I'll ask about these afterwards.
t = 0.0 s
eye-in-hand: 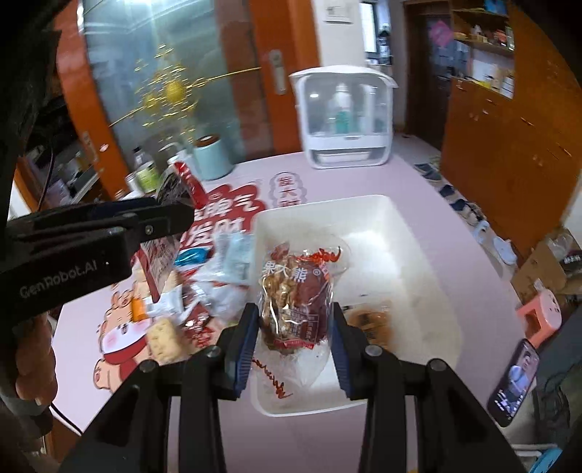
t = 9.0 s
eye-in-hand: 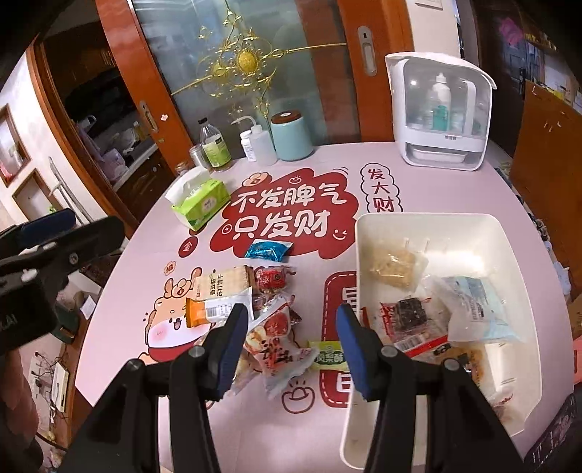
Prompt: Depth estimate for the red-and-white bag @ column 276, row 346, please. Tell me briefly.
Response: Estimated at 23.7cm.

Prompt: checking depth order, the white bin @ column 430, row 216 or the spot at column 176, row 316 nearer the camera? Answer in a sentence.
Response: The white bin @ column 430, row 216 is closer.

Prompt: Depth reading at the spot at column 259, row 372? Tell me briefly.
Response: Estimated at 28.2cm.

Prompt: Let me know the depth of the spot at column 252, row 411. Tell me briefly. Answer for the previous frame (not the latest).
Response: About 24.5cm.

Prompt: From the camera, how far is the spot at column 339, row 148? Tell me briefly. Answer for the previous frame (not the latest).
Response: Somewhere near 55.2cm.

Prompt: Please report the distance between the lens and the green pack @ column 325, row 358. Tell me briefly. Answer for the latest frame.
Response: 26.0cm or so.

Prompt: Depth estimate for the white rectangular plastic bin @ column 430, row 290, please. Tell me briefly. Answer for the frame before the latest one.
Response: About 26.1cm from the camera.

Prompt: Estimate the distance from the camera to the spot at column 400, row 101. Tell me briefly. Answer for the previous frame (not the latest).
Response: Maybe 233.9cm.

